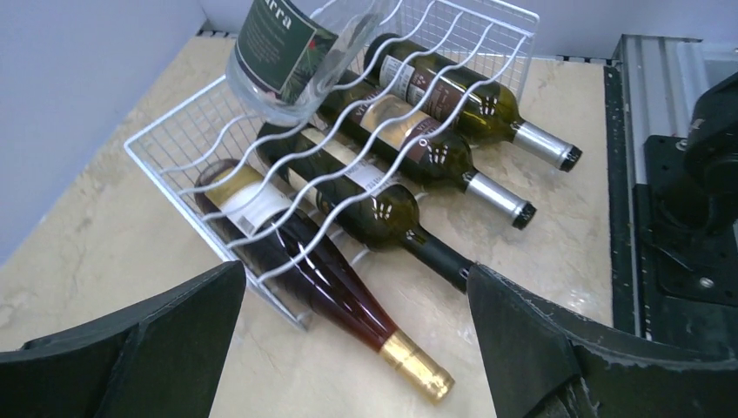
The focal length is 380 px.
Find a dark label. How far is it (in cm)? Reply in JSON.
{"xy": [283, 43], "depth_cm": 28.7}
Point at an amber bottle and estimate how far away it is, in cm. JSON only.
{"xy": [321, 280], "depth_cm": 34.3}
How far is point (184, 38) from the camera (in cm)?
69.7
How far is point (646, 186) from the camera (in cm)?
41.6
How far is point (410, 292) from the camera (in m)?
0.392
